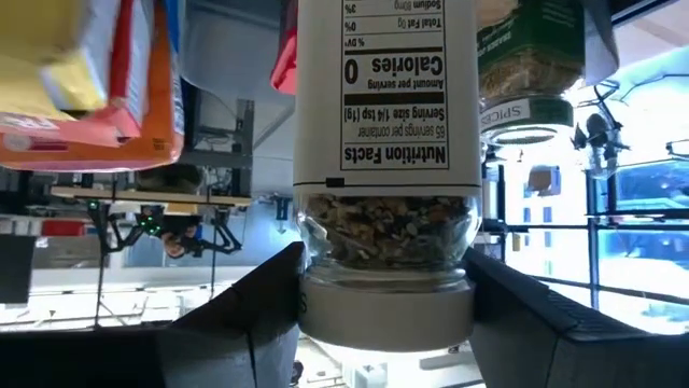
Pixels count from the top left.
The separation between the fingertips and the spice jar at (388, 162) measures 44 mm.
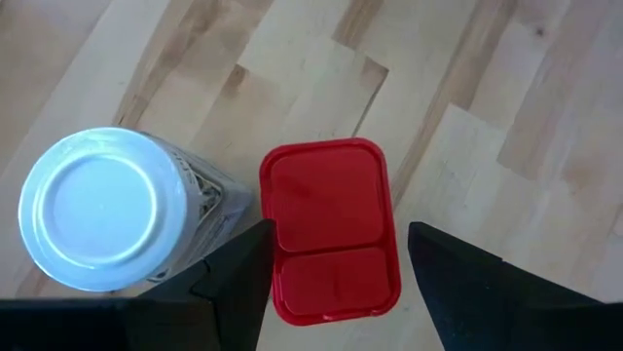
The separation between the fingertips and the white lid at (92, 207) measures 75 mm.
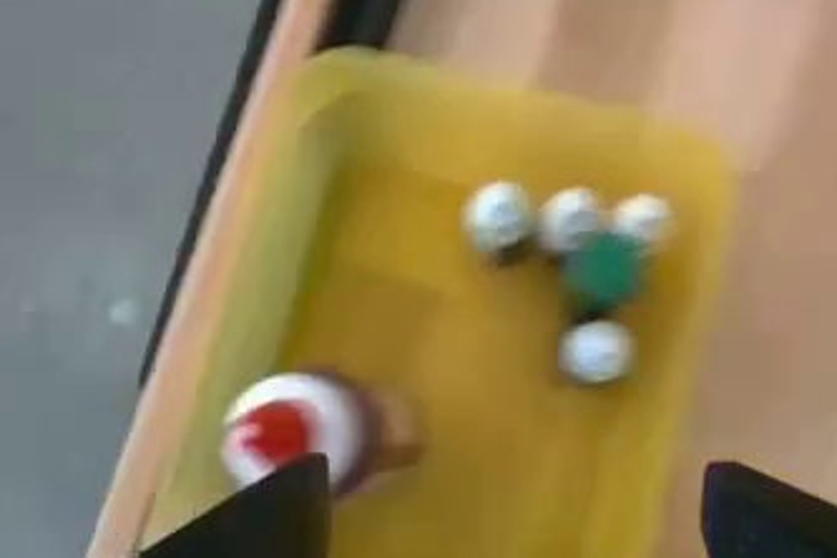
The separation between the fingertips and the red-capped bottle at (292, 433) measures 80 mm.
